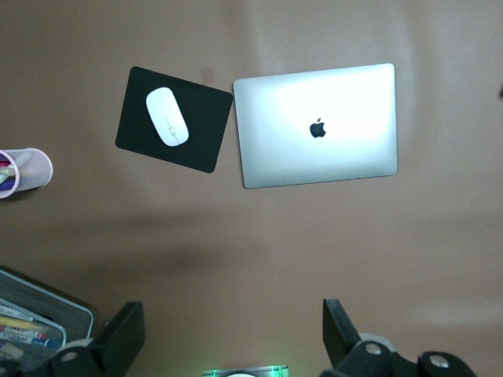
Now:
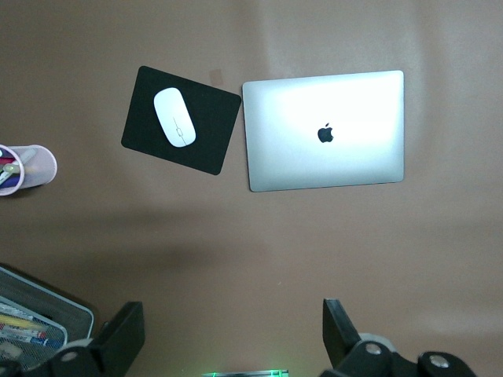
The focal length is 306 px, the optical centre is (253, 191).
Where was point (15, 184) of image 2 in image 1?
[10, 188]
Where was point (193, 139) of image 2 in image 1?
[186, 138]
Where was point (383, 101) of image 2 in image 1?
[375, 95]
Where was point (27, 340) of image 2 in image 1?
[29, 341]
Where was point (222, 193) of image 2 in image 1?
[217, 191]
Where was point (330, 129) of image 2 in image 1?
[322, 124]
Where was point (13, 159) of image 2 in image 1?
[8, 163]
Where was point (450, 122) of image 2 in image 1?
[443, 113]
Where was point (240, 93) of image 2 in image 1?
[231, 91]
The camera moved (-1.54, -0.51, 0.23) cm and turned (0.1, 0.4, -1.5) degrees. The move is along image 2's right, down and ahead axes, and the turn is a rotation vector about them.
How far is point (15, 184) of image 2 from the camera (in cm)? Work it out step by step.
In image 1: (10, 188)
Lens distortion: small
With the camera's turn undone = (10, 188) rotated by (-0.1, -0.4, 1.5) degrees = (7, 182)
Disparity in x = 7 - 15 = -8 px, too small to triangulate
Depth ≈ 54.5 cm
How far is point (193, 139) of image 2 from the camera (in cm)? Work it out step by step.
In image 1: (186, 138)
Lens distortion: small
With the camera's turn undone = (186, 138) rotated by (-0.1, -0.4, 1.5) degrees = (185, 137)
Disparity in x = 185 - 193 = -8 px, too small to triangulate
Depth ≈ 59.0 cm
